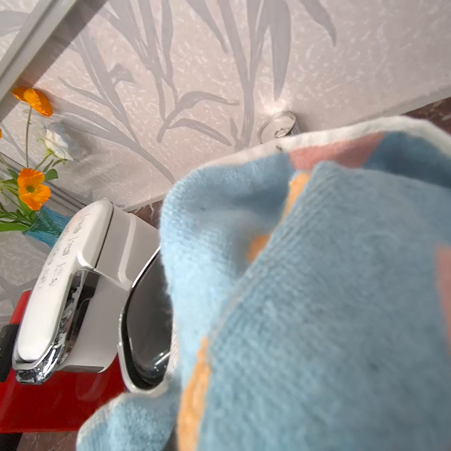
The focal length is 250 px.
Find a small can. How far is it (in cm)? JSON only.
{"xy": [281, 124], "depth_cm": 46.4}
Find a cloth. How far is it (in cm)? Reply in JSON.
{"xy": [351, 248], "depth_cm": 5.6}
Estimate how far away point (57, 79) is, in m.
0.50
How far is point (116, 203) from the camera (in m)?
0.84
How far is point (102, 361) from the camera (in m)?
0.28
